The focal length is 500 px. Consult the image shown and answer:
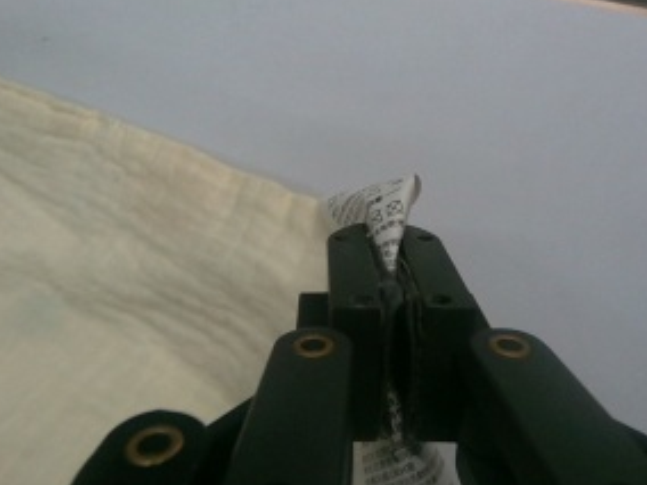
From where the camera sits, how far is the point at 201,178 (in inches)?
7.78

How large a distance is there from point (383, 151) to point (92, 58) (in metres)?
0.163

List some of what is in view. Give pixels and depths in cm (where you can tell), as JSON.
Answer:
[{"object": "white printed label", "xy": [379, 206]}, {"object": "cloth", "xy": [26, 306], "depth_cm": 17.9}]

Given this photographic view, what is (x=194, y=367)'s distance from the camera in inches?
6.45

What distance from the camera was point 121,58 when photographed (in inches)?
10.02

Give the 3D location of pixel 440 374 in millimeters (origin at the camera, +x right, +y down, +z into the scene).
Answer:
(19, 21, 79)

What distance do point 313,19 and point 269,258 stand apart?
5.92 inches

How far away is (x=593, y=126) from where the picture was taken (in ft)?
0.684

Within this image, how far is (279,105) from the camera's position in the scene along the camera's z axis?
227 millimetres

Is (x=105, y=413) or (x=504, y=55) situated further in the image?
(x=504, y=55)

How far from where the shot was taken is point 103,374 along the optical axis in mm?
164

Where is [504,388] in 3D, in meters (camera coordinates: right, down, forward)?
(0.023, 0.019, 0.063)

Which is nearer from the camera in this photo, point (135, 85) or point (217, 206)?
point (217, 206)

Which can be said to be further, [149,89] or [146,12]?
[146,12]

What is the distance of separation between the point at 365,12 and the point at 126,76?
0.420 ft

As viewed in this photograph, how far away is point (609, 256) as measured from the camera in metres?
0.174

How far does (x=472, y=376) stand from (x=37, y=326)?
0.160m

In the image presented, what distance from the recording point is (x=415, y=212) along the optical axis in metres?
0.190
